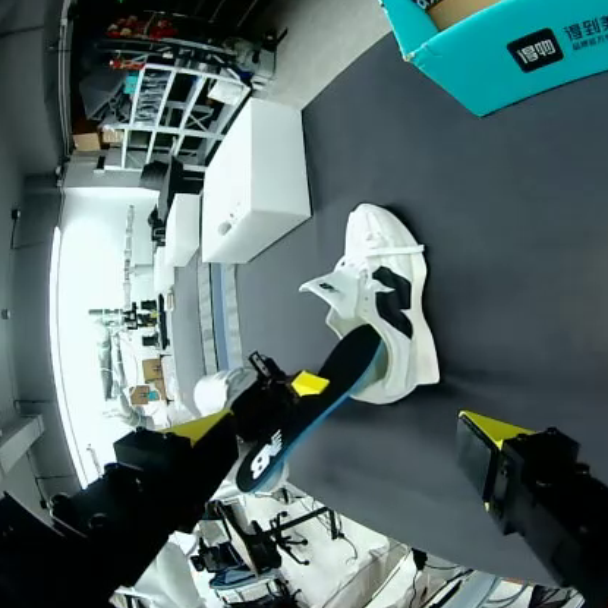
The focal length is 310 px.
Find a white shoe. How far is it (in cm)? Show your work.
Location: (375, 284)
Endpoints: (330, 327), (424, 281)
Apparent span = √((424 − 330)² + (327 − 281)²) = 105 px
True span ≈ 14.3 cm
Depth = focal length × true span ÷ apparent span = 310 × 14.3 ÷ 105 = 42.2 cm
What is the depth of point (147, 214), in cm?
390.2
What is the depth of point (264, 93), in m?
2.678
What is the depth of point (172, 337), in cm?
234.9
